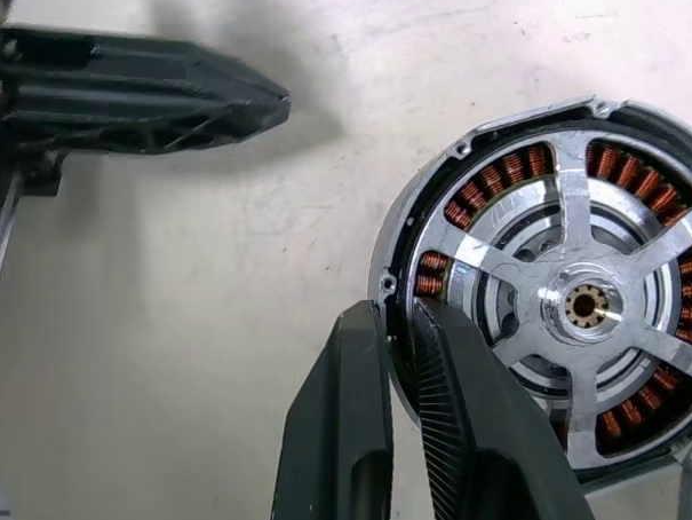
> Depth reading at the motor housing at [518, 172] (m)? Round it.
0.10 m
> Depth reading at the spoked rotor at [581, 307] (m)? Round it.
0.09 m
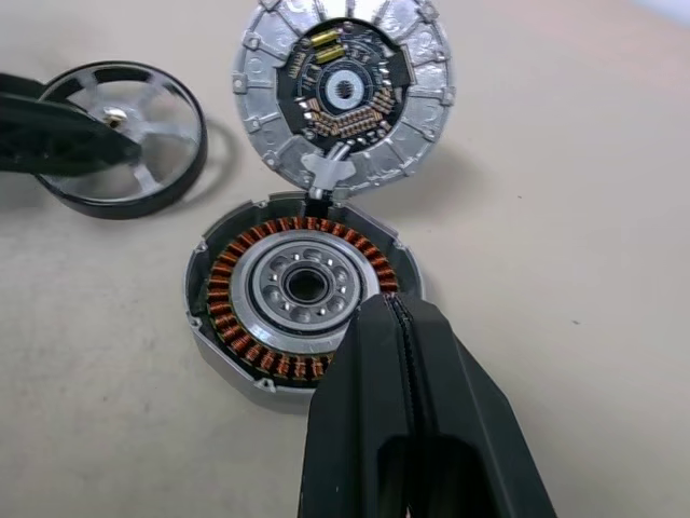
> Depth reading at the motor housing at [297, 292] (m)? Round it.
0.17 m
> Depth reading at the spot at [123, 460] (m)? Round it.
0.14 m
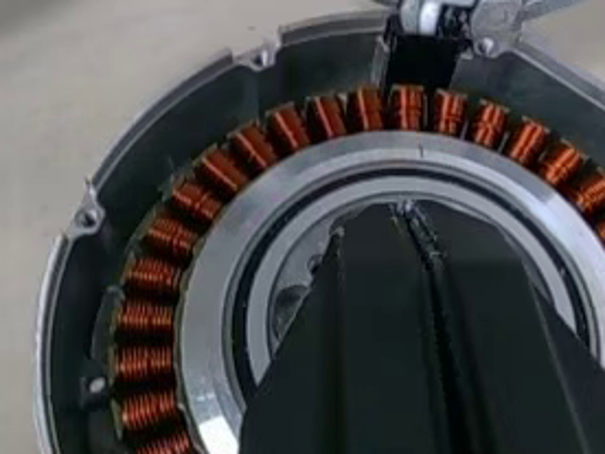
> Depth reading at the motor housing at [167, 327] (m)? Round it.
0.11 m
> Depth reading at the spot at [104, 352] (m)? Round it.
0.11 m
